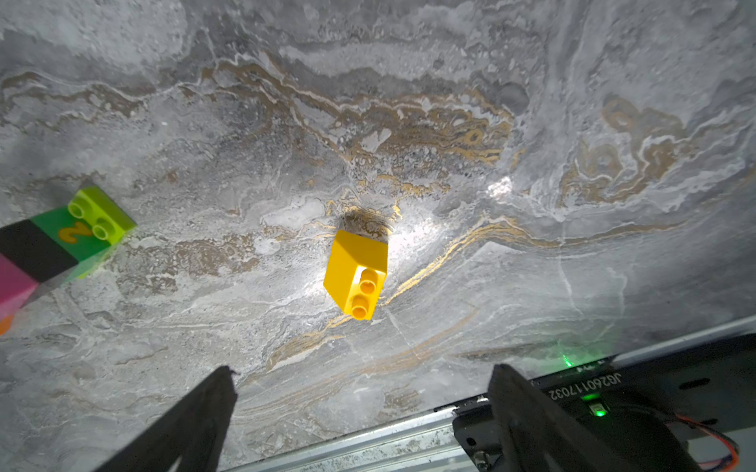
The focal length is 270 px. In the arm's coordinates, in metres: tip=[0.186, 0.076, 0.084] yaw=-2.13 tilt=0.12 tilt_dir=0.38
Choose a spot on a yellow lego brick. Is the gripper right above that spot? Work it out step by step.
Yellow lego brick: pixel (358, 262)
Going straight down, the gripper lands at: (377, 297)
Error right in the image ≈ -0.011 m
Error up in the image ≈ 0.017 m
Image right, in the arm's axes = (cos(yaw), sin(yaw)) = (cos(-2.13), sin(-2.13)) = (-0.531, -0.848)
Image up, in the arm's axes = (-sin(yaw), cos(yaw)) = (0.848, -0.531)
Move = error right × image right + error up × image up = -0.011 × (-0.531, -0.848) + 0.017 × (0.848, -0.531) = (0.020, 0.000) m
Target = tip + move = (0.186, 0.076) + (0.020, 0.000) = (0.206, 0.076) m
Distance to move = √(0.020² + 0.000²) = 0.02000 m
Lined up (within 0.02 m)? 0.02000 ≥ 0.02, so no
